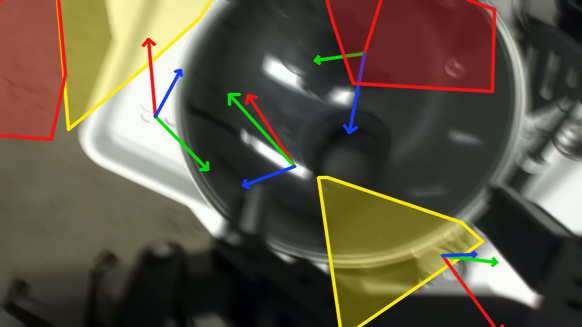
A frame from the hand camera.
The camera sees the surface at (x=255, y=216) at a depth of 0.13 meters.
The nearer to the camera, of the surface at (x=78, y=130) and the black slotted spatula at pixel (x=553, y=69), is the black slotted spatula at pixel (x=553, y=69).
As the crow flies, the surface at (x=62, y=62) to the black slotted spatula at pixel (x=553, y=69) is 1.25 meters.
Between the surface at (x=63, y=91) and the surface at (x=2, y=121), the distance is 0.25 meters.
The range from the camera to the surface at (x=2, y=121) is 1.27 meters.
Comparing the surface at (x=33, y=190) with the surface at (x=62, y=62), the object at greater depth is the surface at (x=33, y=190).
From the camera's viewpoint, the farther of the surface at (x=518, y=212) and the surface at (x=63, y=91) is the surface at (x=63, y=91).
